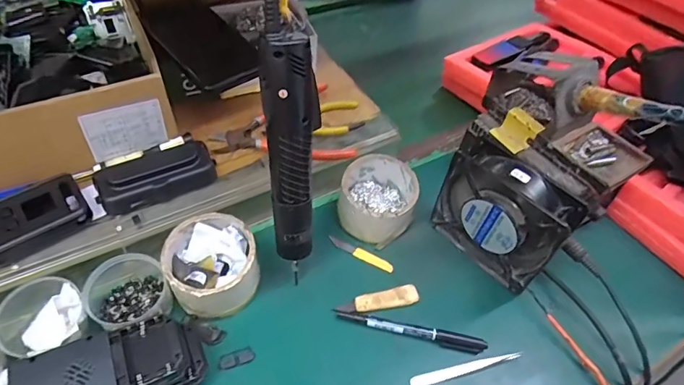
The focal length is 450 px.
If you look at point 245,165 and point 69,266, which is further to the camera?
point 245,165

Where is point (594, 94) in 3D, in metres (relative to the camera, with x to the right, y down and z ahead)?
(0.233, -0.090, 0.413)

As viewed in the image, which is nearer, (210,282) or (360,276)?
(210,282)

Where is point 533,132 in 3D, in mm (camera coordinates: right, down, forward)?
(194, -60, 454)

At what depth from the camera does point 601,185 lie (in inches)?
16.30

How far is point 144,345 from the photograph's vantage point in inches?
13.76

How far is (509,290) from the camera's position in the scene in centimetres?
45.9

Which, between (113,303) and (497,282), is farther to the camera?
(497,282)

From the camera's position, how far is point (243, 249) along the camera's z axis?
411 mm

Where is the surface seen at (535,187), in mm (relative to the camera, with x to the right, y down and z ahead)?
(171, -5, 397)

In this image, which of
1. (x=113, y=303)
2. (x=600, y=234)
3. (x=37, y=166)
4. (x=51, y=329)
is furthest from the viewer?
(x=600, y=234)

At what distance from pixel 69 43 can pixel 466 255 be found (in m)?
0.50

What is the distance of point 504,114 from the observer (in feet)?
1.57

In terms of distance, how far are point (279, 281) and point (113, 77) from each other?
11.24 inches

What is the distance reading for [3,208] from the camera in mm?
384

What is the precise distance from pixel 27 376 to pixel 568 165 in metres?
0.49

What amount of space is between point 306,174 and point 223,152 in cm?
13.9

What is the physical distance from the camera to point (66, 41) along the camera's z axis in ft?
1.67

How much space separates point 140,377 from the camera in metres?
0.33

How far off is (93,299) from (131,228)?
0.07 metres

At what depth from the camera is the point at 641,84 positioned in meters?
0.57

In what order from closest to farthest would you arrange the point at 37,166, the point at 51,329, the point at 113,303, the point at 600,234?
the point at 51,329 < the point at 113,303 < the point at 37,166 < the point at 600,234

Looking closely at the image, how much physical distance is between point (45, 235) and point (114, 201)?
61mm
